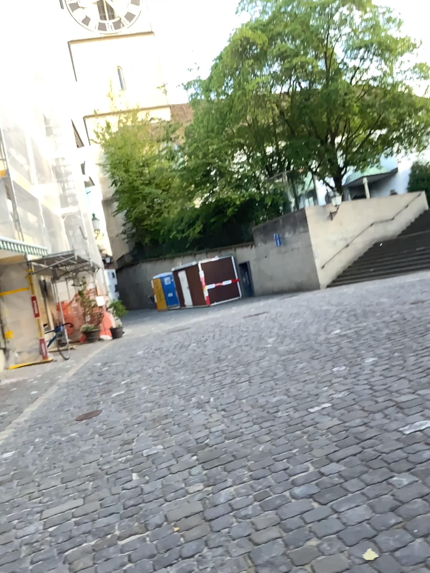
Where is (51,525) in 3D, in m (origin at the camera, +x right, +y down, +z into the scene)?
(-1.01, 1.53, 2.99)

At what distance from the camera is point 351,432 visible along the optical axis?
321 cm

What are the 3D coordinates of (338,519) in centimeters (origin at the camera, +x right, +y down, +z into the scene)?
(59, 113, 227)

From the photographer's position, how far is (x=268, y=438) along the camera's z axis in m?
3.49

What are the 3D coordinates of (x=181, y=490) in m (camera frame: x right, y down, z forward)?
(-0.20, 1.31, 3.01)

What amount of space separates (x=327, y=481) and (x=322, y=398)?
141 cm

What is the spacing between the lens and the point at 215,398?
4.86 metres

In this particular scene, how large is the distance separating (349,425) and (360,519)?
114 centimetres

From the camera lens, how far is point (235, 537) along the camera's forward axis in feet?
7.70

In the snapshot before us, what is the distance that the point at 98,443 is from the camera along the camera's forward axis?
435 centimetres

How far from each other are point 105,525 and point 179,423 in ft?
5.28

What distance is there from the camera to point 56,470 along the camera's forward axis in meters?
3.94

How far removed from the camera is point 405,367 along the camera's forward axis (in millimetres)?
4262

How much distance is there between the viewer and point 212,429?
3975 mm

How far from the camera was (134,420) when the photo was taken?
4.79 m
